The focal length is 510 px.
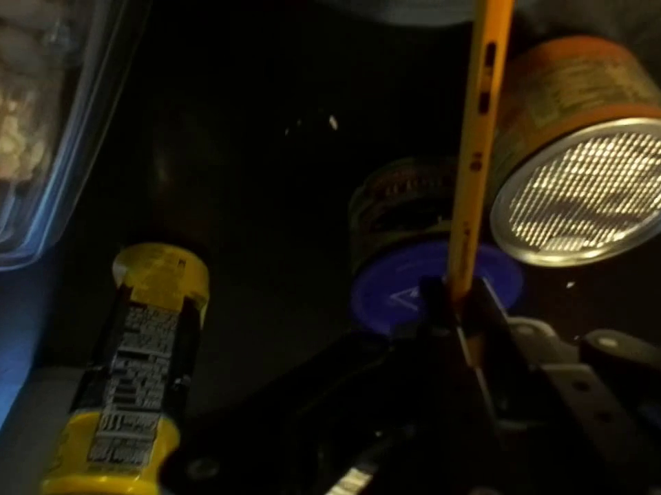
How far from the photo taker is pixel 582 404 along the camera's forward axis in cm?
8.8

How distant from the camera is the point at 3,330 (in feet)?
1.271

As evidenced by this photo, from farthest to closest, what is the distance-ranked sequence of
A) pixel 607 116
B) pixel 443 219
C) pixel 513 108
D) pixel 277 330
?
pixel 277 330 > pixel 443 219 > pixel 513 108 > pixel 607 116

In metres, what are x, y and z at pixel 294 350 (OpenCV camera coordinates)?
(-0.029, 0.085, 0.417)

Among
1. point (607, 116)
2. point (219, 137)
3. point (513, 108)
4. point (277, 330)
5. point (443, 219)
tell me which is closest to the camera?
point (607, 116)

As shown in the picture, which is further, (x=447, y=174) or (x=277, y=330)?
(x=277, y=330)

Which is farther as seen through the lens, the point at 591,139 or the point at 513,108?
the point at 513,108

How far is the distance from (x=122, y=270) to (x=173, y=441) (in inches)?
4.05

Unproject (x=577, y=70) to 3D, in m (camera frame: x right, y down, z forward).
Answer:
(0.096, -0.069, 0.191)

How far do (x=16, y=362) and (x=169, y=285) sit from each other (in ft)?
0.732

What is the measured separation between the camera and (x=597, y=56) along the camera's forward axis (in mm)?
194

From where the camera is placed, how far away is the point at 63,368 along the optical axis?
0.431 m

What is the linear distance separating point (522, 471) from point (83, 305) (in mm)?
350

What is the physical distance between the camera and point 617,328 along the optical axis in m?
0.410

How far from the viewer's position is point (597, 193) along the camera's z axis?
194 millimetres

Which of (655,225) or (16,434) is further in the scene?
(16,434)

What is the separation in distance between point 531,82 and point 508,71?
1.7 centimetres

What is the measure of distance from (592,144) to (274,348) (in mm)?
303

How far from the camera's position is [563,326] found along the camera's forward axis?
1.334ft

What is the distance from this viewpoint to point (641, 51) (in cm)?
21.5

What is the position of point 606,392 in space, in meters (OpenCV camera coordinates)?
(0.052, 0.028, 0.092)

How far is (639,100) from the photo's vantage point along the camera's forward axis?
6.89 inches

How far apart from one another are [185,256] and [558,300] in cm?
27.0
